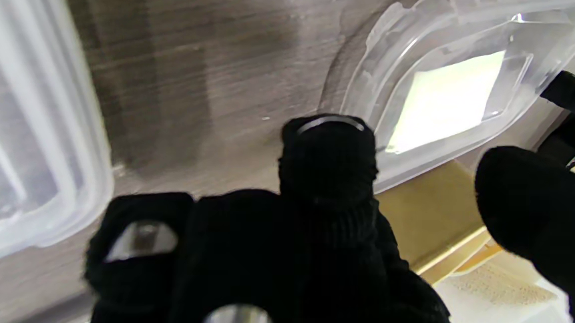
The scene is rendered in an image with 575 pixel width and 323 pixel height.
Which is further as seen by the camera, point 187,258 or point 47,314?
point 47,314

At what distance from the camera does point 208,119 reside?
0.392ft

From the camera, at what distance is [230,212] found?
6.0 centimetres

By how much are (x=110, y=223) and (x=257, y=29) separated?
6.5cm

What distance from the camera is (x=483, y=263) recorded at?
559mm

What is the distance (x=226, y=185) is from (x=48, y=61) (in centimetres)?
8.9

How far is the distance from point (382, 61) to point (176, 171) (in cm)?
8.7

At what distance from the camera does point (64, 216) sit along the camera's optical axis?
3.88 inches

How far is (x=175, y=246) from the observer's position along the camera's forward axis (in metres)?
0.07

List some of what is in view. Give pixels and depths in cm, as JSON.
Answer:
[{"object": "lid", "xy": [467, 77], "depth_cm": 18.4}]

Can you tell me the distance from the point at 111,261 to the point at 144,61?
0.05 m

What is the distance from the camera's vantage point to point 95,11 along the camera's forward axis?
0.08 meters

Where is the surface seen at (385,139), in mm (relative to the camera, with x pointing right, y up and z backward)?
(50, 11, -183)

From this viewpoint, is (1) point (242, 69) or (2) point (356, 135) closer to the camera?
(2) point (356, 135)

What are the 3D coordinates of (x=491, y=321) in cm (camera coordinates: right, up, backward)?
(27.0, -21.1, -49.1)

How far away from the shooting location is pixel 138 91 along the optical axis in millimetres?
98

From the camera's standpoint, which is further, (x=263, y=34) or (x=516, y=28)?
(x=516, y=28)

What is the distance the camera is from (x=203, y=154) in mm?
131
